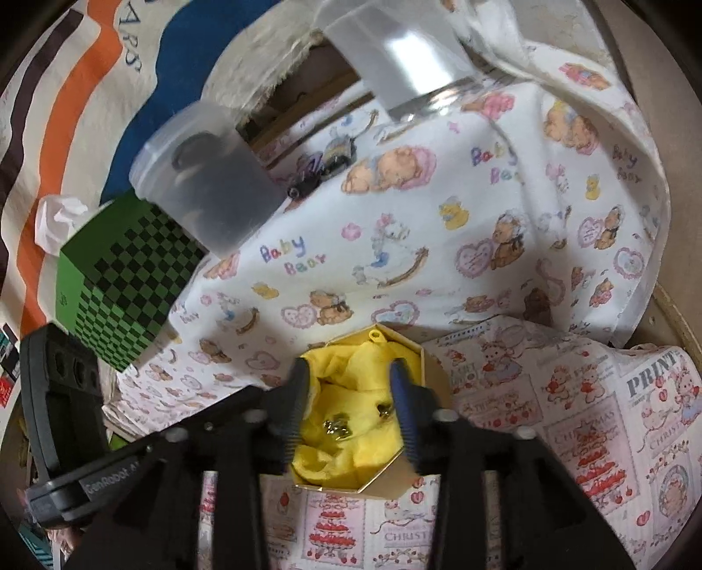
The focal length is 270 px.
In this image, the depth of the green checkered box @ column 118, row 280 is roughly 0.18m.
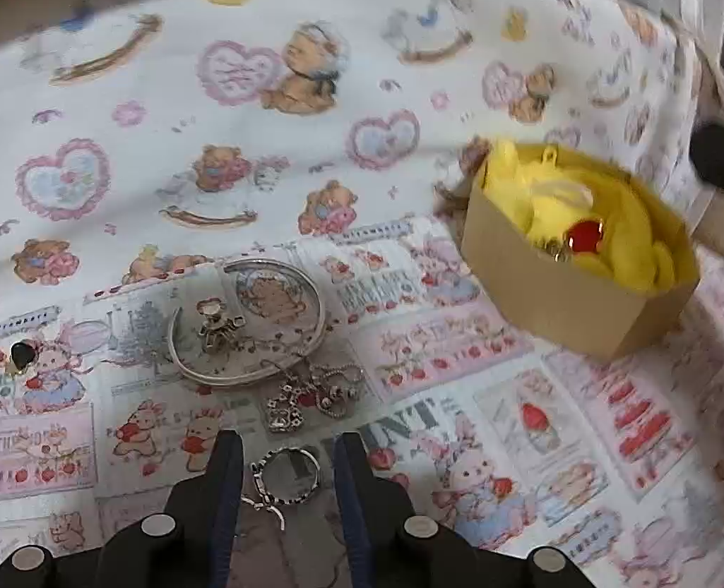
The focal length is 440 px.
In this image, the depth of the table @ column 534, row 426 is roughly 0.14m.
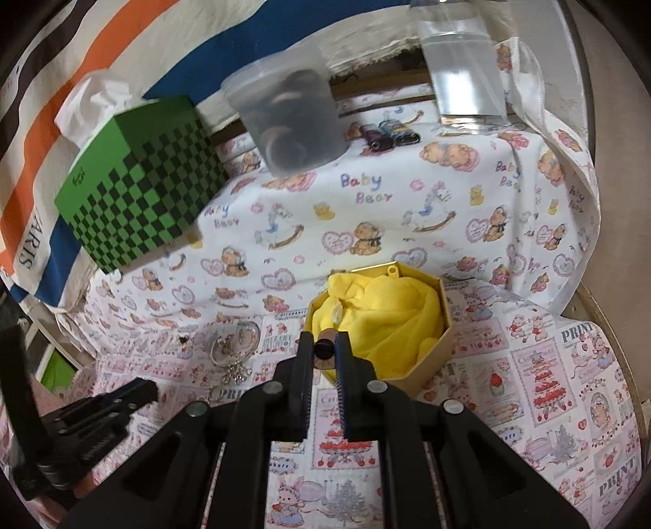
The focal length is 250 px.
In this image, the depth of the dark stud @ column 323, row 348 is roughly 0.12m.
